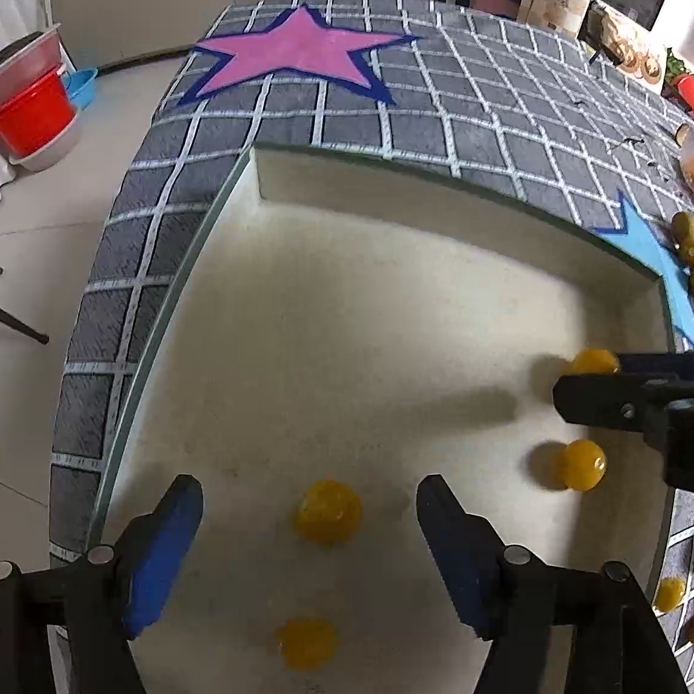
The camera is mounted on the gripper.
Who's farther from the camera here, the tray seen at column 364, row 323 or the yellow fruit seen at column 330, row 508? I think the tray.
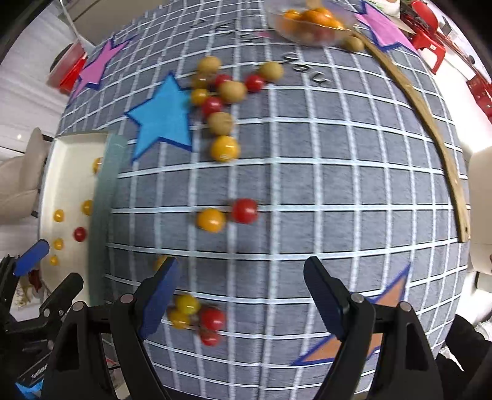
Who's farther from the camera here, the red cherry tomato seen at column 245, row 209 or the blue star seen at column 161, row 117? I think the blue star.
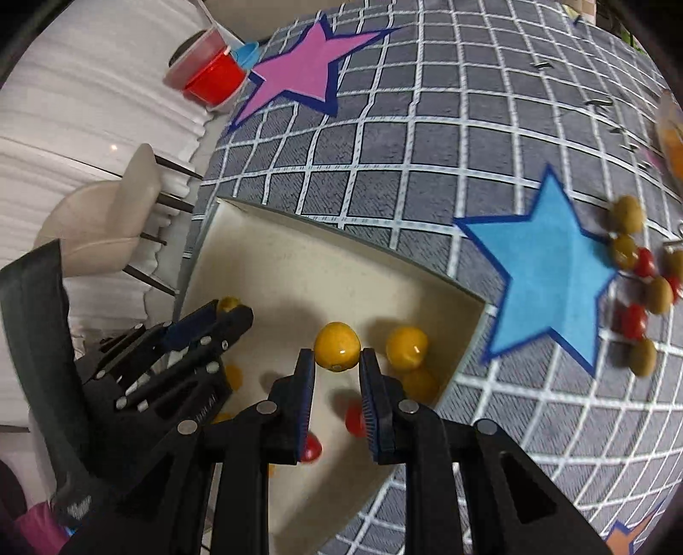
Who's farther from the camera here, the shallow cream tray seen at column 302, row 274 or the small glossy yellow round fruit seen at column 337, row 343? I think the shallow cream tray.
